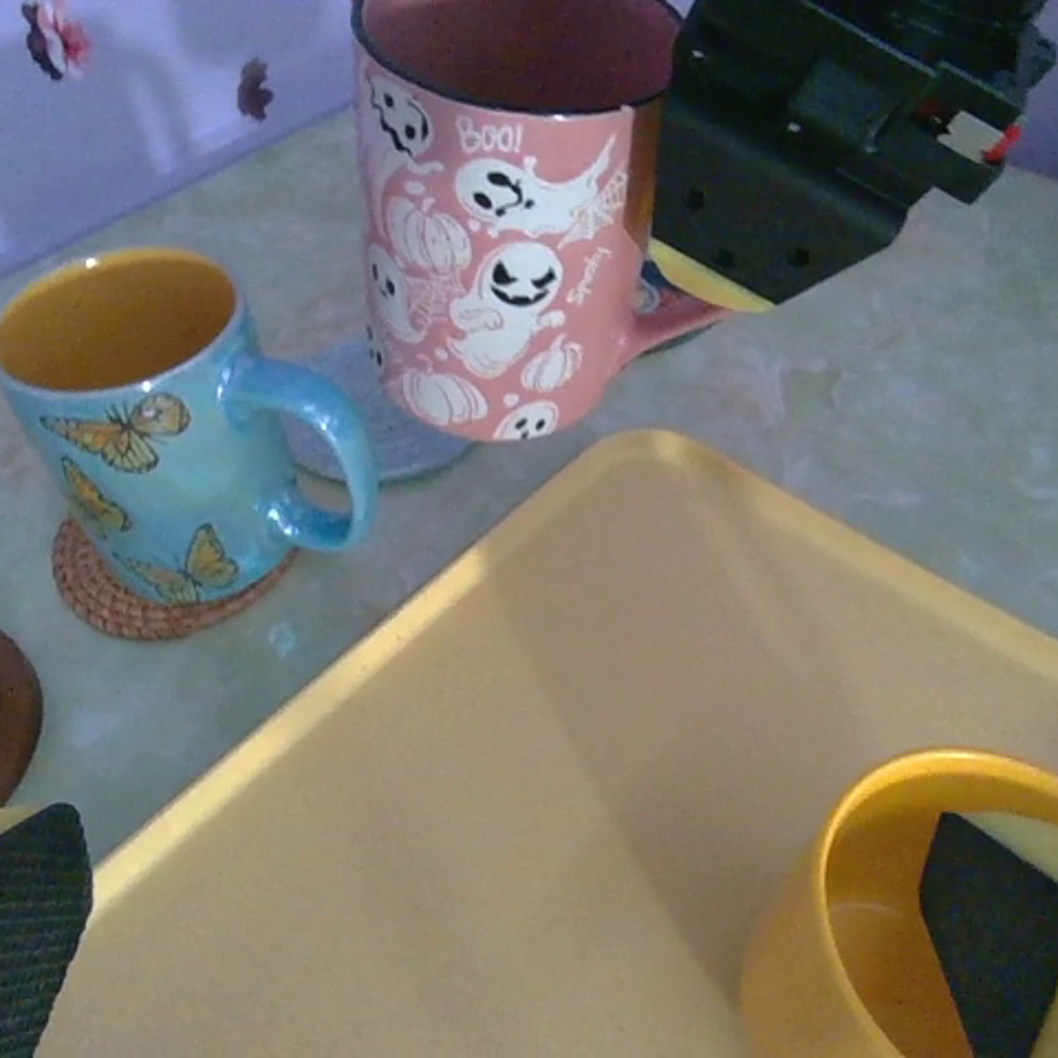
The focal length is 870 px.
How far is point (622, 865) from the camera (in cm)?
28.3
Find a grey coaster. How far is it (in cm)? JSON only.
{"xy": [411, 450], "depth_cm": 40.6}
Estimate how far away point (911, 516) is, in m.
0.378
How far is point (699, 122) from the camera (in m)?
0.189
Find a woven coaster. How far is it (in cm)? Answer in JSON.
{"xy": [87, 585], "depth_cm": 36.2}
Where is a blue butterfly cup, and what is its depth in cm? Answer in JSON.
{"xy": [142, 386], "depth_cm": 26.6}
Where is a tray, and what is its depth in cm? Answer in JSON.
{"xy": [508, 838], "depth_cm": 29.0}
